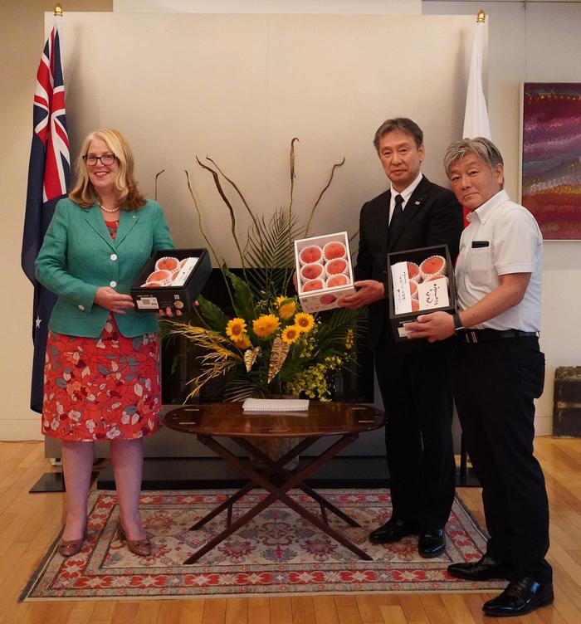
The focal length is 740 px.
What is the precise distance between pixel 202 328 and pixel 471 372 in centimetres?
160

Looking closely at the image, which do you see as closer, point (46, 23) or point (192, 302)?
point (192, 302)

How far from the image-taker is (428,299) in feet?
8.66

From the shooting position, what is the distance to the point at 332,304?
3049 millimetres

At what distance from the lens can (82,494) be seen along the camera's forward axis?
10.2ft

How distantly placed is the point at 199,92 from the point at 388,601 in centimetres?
270

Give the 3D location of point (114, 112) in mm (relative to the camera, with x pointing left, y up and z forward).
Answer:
(940, 1068, 3982)

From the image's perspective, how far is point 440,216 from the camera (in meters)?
2.97

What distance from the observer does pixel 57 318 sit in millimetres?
2969

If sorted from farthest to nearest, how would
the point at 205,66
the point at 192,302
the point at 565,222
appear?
the point at 565,222, the point at 205,66, the point at 192,302

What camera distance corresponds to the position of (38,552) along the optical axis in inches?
123

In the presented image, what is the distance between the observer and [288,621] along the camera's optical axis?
252cm

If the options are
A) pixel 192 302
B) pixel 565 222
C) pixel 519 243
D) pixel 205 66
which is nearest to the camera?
pixel 519 243

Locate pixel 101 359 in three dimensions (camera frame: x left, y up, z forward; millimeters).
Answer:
(748, -189, 2949)

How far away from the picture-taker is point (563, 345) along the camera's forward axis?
515 cm

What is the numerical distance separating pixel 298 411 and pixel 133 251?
0.95 m

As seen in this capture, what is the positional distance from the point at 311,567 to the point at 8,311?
115 inches

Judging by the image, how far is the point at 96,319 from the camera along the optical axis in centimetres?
292

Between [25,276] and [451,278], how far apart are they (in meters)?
3.18

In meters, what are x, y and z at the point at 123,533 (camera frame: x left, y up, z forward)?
(0.72, -0.95, 3.19)

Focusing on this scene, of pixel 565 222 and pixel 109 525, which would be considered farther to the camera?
pixel 565 222

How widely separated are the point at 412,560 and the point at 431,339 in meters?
0.97
